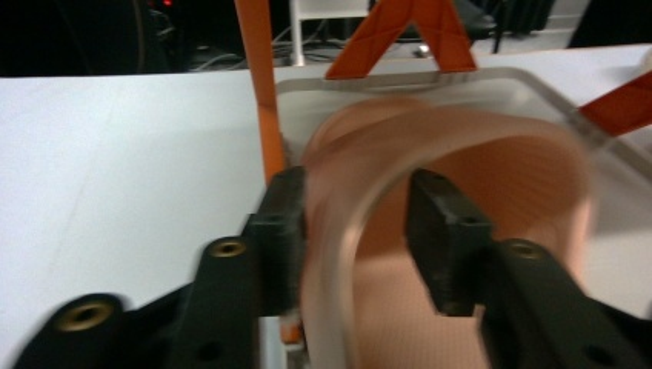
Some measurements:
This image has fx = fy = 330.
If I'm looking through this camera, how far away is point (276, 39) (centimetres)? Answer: 185.5
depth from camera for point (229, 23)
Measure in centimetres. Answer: 155.5
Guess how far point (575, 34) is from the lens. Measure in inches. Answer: 46.7
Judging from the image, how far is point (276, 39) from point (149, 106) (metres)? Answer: 1.744
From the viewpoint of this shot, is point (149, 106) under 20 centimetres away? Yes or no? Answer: No.
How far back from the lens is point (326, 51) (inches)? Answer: 76.4
